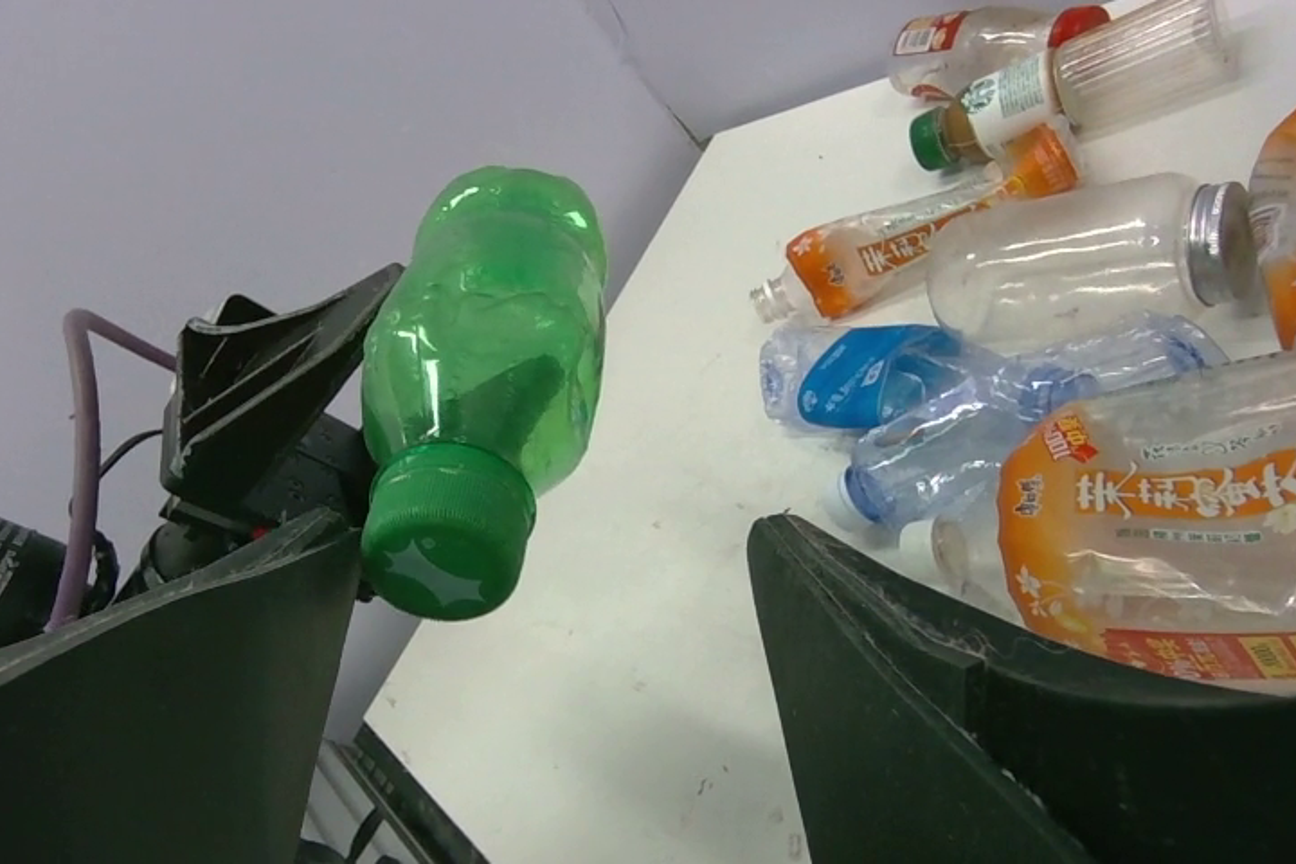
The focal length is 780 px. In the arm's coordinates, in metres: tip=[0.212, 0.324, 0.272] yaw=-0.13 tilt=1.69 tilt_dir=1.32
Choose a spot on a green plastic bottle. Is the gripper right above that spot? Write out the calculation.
Green plastic bottle: at (486, 337)
Where the gripper would land: below the picture
Gap right in the picture ≈ 0.007 m
Gap up in the picture ≈ 0.028 m
Picture right, in the arm's axes = (cos(yaw), sin(yaw)) = (cos(-0.13), sin(-0.13)) = (0.992, -0.130)
Picture up, in the arm's axes = (-sin(yaw), cos(yaw)) = (0.130, 0.992)
Move = gap right × picture right + gap up × picture up = 0.007 × (0.992, -0.130) + 0.028 × (0.130, 0.992) = (0.011, 0.027) m
Goal = tip + move = (0.212, 0.324) + (0.011, 0.027) = (0.223, 0.351) m
Distance to move = √(0.011² + 0.027²) = 0.029 m
Lined up (within 0.02 m)? 0.029 ≥ 0.02, so no
